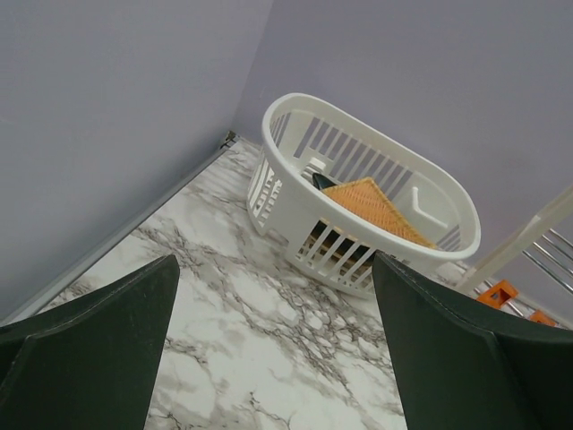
> What distance separates point (358, 365) from the camera?
0.491 metres
> How much farther from the camera is point (271, 313) than point (10, 248)?
0.167 metres
> Farther one, point (176, 72) or point (399, 81)?
point (399, 81)
> point (58, 298) or point (364, 184) nearer to camera
point (58, 298)
> What is the direct line distance between point (358, 365) and point (58, 298)?
0.389 metres
